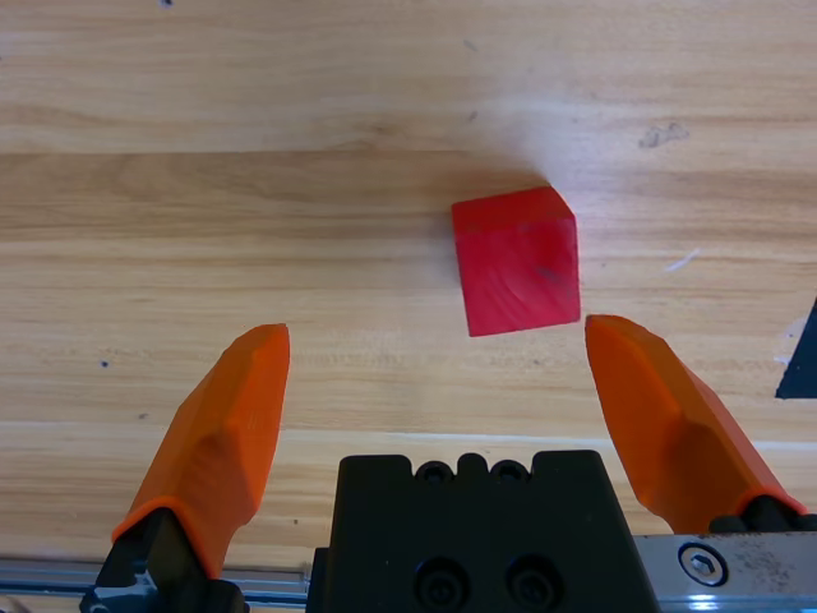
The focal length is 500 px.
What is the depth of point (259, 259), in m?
0.22
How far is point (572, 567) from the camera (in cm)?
6.2
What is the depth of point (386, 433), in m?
0.26
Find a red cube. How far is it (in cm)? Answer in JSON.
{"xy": [517, 245], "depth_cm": 16.5}
